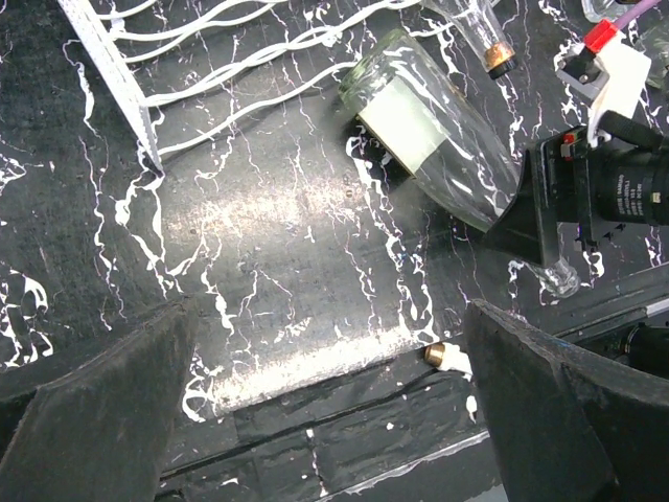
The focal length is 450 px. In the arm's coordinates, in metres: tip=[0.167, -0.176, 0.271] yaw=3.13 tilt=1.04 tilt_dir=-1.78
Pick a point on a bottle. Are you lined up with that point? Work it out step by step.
Bottle: at (400, 94)
Spot straight below the gripper: (238, 312)
Error right in the picture ≈ 0.125 m
Error up in the picture ≈ 0.186 m
Picture right, in the arm's axes = (cos(yaw), sin(yaw)) = (cos(3.13), sin(3.13)) = (-1.000, 0.012)
Picture up, in the arm's axes = (-sin(yaw), cos(yaw)) = (-0.012, -1.000)
Move = error right × picture right + error up × picture up = 0.125 × (-1.000, 0.012) + 0.186 × (-0.012, -1.000) = (-0.127, -0.184) m
New position = tip + move = (0.167, -0.176) + (-0.127, -0.184) = (0.040, -0.360) m
Length of the move = √((-0.127)² + (-0.184)²) = 0.224 m
Lined up (within 0.02 m)? 0.224 ≥ 0.02, so no
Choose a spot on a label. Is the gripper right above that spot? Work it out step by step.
Label: at (404, 124)
Spot straight below the gripper: (238, 312)
Error right in the picture ≈ 0.130 m
Error up in the picture ≈ 0.162 m
Picture right, in the arm's axes = (cos(yaw), sin(yaw)) = (cos(3.13), sin(3.13)) = (-1.000, 0.012)
Picture up, in the arm's axes = (-sin(yaw), cos(yaw)) = (-0.012, -1.000)
Move = error right × picture right + error up × picture up = 0.130 × (-1.000, 0.012) + 0.162 × (-0.012, -1.000) = (-0.132, -0.160) m
New position = tip + move = (0.167, -0.176) + (-0.132, -0.160) = (0.035, -0.336) m
Length of the move = √((-0.132)² + (-0.160)²) = 0.207 m
Lined up (within 0.02 m)? 0.207 ≥ 0.02, so no
